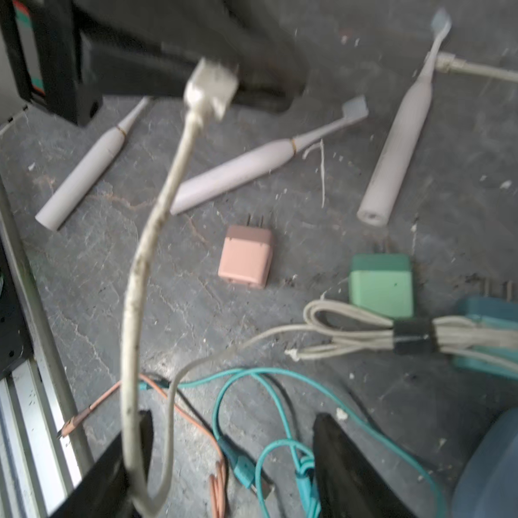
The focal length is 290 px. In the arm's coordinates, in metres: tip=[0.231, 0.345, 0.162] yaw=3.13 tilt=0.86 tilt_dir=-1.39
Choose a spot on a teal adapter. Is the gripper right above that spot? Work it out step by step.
Teal adapter: at (499, 314)
Spot straight below the gripper: (277, 401)
Gap right in the picture ~ 0.150 m
Gap up in the picture ~ 0.052 m
Picture right, in the arm's axes = (cos(yaw), sin(yaw)) = (cos(3.13), sin(3.13)) = (-1.000, 0.012)
Picture up, in the arm's axes = (-sin(yaw), cos(yaw)) = (-0.012, -1.000)
Move = gap right * picture right + gap up * picture up = 0.150 * (-1.000, 0.012) + 0.052 * (-0.012, -1.000) = (-0.151, -0.050) m
New position = tip + move = (0.231, 0.345) + (-0.151, -0.050) = (0.080, 0.295) m
Length of the move = sqrt((-0.151)**2 + (-0.050)**2) = 0.159 m
Lined up (within 0.02 m)? 0.159 >= 0.02, so no
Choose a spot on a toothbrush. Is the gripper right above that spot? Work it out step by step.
Toothbrush: at (402, 141)
Spot straight below the gripper: (277, 401)
Gap right in the picture ~ 0.119 m
Gap up in the picture ~ 0.192 m
Picture right, in the arm's axes = (cos(yaw), sin(yaw)) = (cos(3.13), sin(3.13)) = (-1.000, 0.012)
Picture up, in the arm's axes = (-sin(yaw), cos(yaw)) = (-0.012, -1.000)
Move = gap right * picture right + gap up * picture up = 0.119 * (-1.000, 0.012) + 0.192 * (-0.012, -1.000) = (-0.121, -0.191) m
New position = tip + move = (0.231, 0.345) + (-0.121, -0.191) = (0.110, 0.154) m
Length of the move = sqrt((-0.121)**2 + (-0.191)**2) = 0.226 m
Lined up (within 0.02 m)? 0.226 >= 0.02, so no
